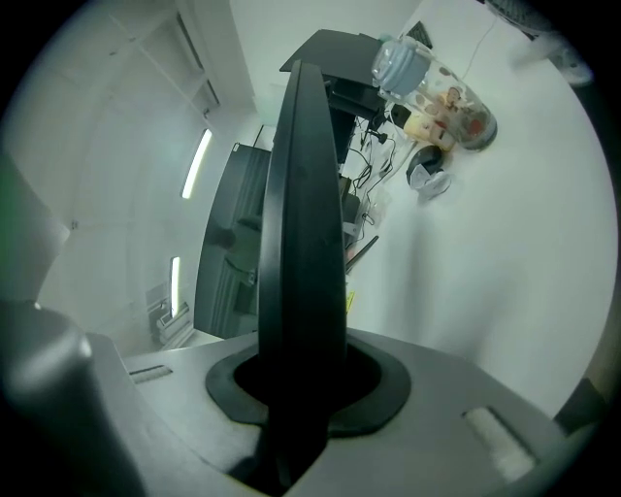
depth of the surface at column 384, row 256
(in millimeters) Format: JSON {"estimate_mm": 317}
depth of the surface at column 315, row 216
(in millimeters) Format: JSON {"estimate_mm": 68}
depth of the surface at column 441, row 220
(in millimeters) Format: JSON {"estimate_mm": 185}
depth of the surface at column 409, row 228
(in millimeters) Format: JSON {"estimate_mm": 255}
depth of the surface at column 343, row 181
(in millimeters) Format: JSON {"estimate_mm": 410}
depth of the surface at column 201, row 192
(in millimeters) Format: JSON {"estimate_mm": 2582}
